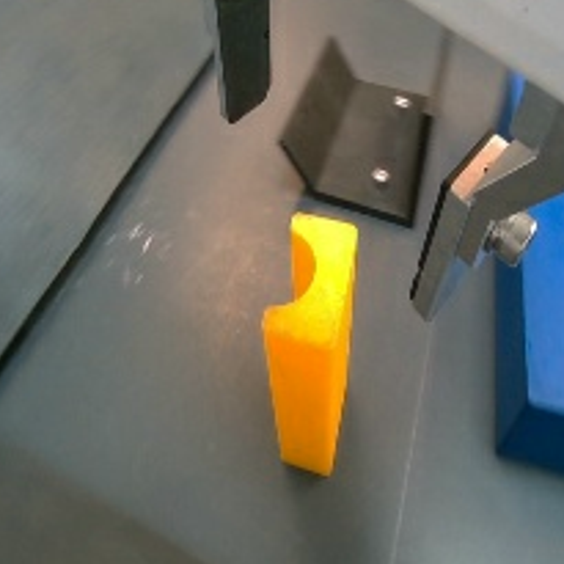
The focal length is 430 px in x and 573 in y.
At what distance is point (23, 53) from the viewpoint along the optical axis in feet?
1.042

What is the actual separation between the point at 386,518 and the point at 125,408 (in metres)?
0.158

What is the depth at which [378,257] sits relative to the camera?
0.995ft

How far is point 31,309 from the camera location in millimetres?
290

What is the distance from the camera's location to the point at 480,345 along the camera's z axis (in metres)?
0.265

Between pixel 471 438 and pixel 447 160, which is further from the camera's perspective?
pixel 447 160

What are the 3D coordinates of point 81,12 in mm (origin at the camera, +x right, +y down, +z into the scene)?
(-163, -165, 351)

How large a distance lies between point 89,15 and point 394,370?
0.320m

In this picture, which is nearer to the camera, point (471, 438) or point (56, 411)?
point (471, 438)

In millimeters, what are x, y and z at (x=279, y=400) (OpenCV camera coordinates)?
(-1, 40, 196)

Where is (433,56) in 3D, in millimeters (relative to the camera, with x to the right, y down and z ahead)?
(151, -168, 417)

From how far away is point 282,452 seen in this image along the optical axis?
0.767ft

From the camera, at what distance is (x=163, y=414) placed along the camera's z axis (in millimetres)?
260

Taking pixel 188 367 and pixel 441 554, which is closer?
pixel 441 554

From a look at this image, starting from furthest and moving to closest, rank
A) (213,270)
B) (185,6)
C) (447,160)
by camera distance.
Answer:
(185,6) → (447,160) → (213,270)

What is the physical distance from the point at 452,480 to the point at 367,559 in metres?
0.057

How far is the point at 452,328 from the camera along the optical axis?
0.890ft

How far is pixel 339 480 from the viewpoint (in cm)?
23.3

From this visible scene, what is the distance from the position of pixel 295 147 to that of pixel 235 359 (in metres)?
0.128

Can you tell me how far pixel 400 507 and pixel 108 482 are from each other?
0.158 metres

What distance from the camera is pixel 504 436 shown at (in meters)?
0.220

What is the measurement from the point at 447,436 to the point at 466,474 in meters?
0.018

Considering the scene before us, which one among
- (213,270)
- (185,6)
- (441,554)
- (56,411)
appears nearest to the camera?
(441,554)
